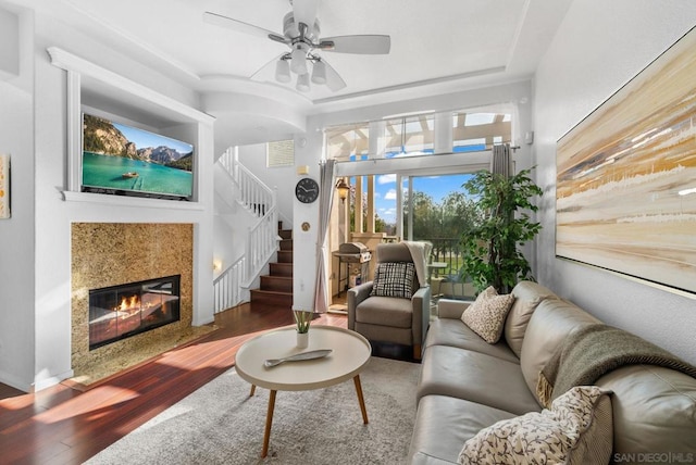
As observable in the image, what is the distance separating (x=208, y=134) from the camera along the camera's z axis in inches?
155

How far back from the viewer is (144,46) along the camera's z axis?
292cm

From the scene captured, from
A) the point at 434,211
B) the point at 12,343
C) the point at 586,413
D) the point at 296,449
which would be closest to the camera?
the point at 586,413

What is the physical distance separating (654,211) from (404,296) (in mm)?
2347

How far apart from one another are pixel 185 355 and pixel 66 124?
2.26m

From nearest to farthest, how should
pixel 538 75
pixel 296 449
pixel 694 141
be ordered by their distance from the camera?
pixel 694 141 < pixel 296 449 < pixel 538 75

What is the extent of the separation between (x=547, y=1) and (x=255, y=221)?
5143mm

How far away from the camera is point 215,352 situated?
3.12 metres

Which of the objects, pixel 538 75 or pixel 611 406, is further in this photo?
pixel 538 75

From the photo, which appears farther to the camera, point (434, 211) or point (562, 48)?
point (434, 211)

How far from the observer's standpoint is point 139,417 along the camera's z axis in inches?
80.4

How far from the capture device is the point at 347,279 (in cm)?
587

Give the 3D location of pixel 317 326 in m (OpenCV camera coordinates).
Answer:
(-0.26, 0.79, 2.62)

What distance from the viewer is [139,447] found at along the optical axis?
5.76 ft

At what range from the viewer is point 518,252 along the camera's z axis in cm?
327

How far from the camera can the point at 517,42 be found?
2.82m

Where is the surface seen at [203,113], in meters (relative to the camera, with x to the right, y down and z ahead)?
(-1.78, -1.47, 3.83)

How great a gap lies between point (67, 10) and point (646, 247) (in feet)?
13.3

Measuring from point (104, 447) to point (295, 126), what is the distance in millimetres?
3811

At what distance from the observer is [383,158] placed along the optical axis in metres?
4.20

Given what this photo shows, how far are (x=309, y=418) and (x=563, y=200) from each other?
95.0 inches

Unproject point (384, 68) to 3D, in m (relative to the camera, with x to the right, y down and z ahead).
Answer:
(0.40, -1.80, 3.41)

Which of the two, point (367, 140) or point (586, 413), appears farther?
point (367, 140)
